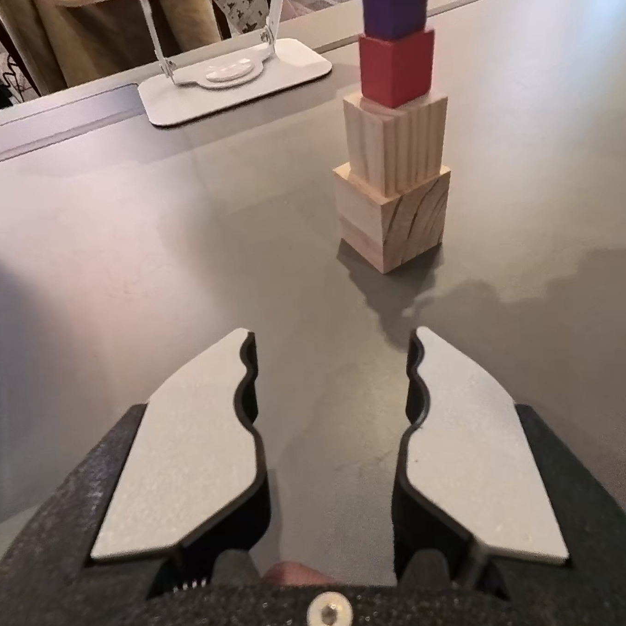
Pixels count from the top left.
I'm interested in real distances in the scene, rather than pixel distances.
A straight line from pixel [50, 415] to pixel [300, 265] would be 17.5 cm long.
A straight line from pixel [87, 110] to pixel [478, 254] would be 53.4 cm long.
A straight line from pixel [591, 194] to pixel [567, 69] would be 21.7 cm long.
In the comparison between pixel [132, 286] and pixel [50, 415], the closer to the camera is pixel [50, 415].
